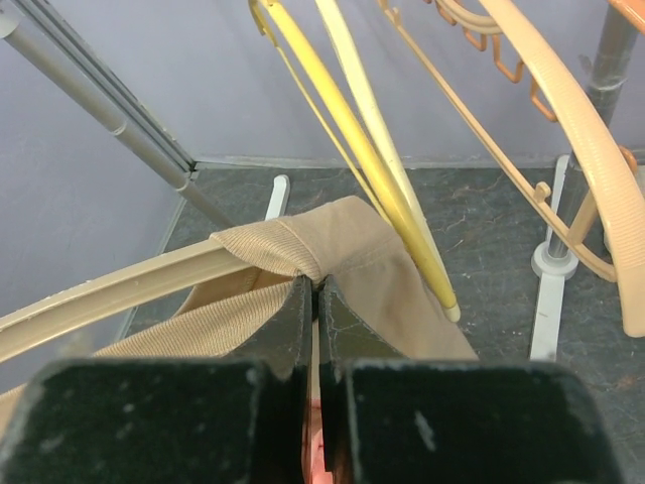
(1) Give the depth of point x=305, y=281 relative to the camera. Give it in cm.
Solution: 13.4 centimeters.
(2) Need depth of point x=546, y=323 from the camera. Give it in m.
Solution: 0.528 meters.
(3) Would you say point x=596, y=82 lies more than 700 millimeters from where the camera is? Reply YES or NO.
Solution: NO.
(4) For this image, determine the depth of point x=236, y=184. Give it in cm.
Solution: 89.0 centimeters.
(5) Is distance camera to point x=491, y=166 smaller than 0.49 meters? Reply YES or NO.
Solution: NO.
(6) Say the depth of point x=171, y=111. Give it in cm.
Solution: 83.3 centimeters.
